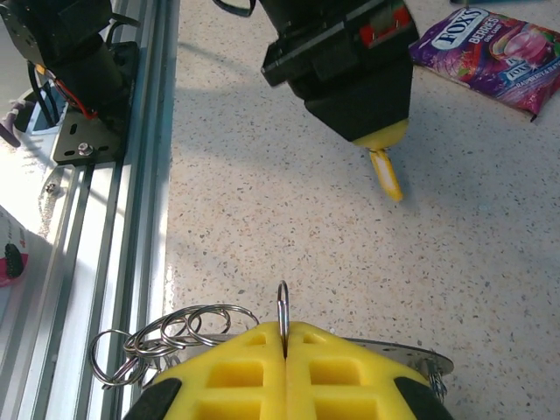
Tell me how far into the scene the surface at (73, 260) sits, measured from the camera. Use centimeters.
Estimated at 29 cm.
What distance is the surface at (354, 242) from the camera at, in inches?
11 in.
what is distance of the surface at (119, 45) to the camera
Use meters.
0.45 m or so.
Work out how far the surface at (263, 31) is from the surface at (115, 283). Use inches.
Just about 15 in.
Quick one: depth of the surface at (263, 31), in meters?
The depth is 0.46 m.
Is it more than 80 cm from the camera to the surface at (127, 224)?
Nope
